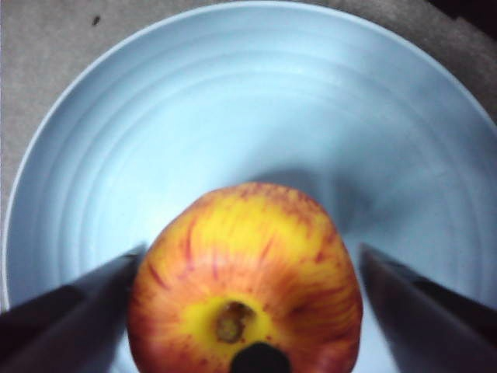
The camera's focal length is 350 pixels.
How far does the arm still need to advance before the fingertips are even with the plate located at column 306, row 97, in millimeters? The plate located at column 306, row 97 is 32 mm ahead.
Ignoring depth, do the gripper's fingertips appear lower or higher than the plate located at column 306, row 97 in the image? The gripper's fingertips are lower in the image.
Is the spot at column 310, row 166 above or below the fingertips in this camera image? The spot at column 310, row 166 appears above the fingertips in the camera image.
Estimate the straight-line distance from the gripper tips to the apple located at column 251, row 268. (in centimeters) It measures 5.1 cm.
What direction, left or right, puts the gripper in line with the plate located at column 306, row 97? It's right for the plate located at column 306, row 97.
